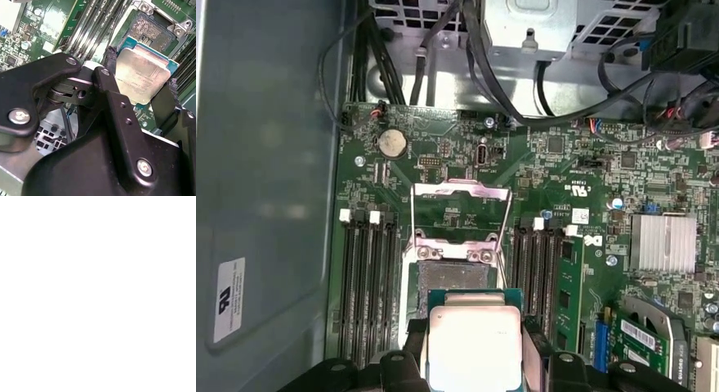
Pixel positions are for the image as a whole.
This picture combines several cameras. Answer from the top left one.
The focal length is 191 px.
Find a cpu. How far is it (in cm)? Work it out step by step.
Location: (143, 73)
Opposite edges: (116, 59), (162, 87)
Apparent size = sqrt((162 - 116)^2 + (87 - 59)^2) = 54 px
True size: about 4.2 cm
Depth = focal length * true size / apparent size = 191 * 4.2 / 54 = 14.9 cm
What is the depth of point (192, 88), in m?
0.25
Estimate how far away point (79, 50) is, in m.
0.23
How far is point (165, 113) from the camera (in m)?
0.13
